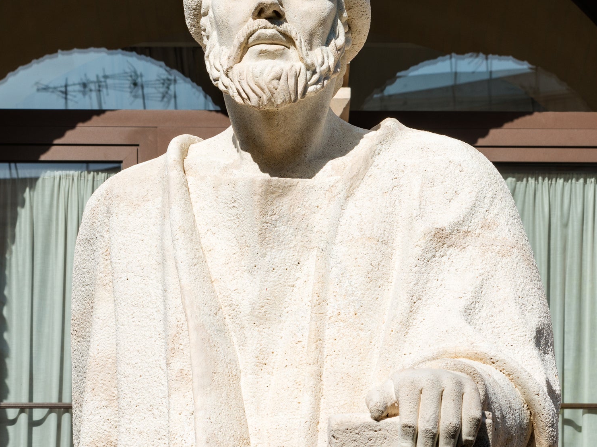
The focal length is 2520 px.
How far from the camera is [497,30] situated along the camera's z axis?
849 cm

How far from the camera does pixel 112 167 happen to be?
809cm

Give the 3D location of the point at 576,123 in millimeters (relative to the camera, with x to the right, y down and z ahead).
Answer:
(899, -324, 8157)

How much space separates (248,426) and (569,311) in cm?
405

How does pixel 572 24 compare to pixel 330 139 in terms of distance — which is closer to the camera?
pixel 330 139

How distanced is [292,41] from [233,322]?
0.51m

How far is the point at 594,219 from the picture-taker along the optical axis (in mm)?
8085

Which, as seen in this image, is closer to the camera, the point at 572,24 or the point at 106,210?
the point at 106,210

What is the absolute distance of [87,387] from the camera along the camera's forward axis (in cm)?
421

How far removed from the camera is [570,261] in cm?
804

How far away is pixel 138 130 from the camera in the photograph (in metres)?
8.08

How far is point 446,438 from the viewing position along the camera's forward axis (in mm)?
3668

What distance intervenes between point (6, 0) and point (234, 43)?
429cm

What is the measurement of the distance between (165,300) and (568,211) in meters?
4.07

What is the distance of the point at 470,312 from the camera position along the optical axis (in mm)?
4056

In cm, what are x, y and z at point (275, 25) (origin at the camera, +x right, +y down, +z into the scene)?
(-4, -34, 431)

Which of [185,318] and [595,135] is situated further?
[595,135]

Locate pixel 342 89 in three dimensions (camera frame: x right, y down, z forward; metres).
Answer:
(0.11, -0.34, 6.45)

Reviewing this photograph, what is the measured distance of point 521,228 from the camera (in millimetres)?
4207

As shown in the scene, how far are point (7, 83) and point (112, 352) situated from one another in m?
4.26

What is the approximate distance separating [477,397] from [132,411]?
654mm
